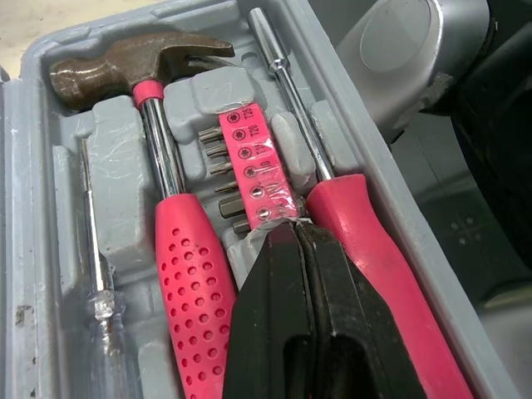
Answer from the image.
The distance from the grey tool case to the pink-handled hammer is 5 cm.
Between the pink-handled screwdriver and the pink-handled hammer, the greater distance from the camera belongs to the pink-handled hammer.
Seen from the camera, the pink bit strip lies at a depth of 11 cm.
